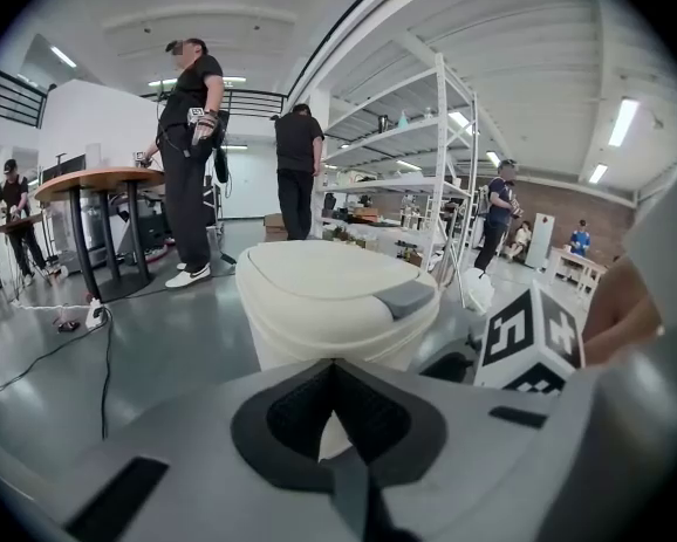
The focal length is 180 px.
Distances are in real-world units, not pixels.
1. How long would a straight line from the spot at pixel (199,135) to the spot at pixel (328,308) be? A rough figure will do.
~48 in
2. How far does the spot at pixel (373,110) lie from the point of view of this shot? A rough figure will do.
~58 in
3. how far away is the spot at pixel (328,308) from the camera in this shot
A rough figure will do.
~5 in
